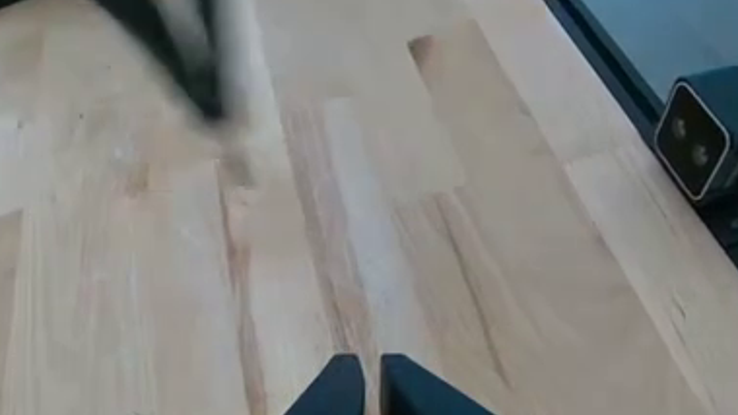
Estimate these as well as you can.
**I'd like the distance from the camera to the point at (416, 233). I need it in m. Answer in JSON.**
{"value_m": 0.336}

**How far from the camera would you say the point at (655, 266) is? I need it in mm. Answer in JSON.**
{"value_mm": 301}

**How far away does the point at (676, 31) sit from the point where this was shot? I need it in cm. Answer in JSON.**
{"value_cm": 163.8}

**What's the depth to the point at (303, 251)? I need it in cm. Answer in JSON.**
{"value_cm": 34.2}

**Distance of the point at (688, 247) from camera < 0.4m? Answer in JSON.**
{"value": true}

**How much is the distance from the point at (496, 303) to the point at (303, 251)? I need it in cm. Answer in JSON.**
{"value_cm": 10.6}

